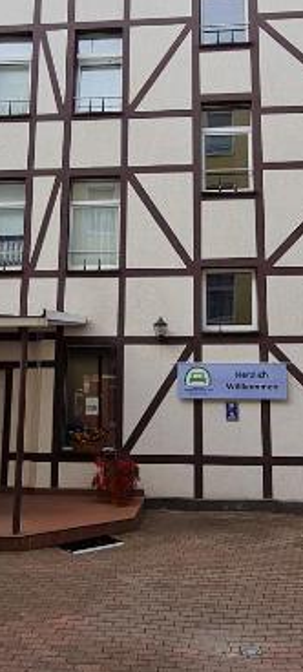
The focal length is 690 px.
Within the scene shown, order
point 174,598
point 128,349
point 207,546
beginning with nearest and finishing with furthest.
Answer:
point 174,598 → point 207,546 → point 128,349

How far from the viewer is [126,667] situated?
5.48 metres

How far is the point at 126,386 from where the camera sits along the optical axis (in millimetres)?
11837

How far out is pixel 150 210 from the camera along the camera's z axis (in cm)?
1214

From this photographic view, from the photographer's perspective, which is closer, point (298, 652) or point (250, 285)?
point (298, 652)

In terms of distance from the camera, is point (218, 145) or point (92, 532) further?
point (218, 145)

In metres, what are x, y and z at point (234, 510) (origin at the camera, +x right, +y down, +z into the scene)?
(1.36, 2.82, 11.50)

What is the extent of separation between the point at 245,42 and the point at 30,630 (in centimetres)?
1049

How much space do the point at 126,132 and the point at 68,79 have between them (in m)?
1.57

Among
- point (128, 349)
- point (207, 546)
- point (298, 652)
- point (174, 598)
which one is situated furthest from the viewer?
point (128, 349)

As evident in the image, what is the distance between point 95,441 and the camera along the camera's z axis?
39.2ft

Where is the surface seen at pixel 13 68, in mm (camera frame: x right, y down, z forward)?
(-2668, -5198, 13072)

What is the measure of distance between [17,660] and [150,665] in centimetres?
105

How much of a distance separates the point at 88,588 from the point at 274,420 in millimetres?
5061

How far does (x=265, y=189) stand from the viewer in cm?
1196

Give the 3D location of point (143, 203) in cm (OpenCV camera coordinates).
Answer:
(-14, -238, 1217)

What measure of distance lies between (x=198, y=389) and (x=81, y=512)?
9.02 ft

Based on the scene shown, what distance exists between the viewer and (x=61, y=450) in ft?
39.2

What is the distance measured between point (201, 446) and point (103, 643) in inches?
232

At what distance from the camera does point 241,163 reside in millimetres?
12250

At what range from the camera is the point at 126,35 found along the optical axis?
12.7 m

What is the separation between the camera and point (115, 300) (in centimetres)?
1204
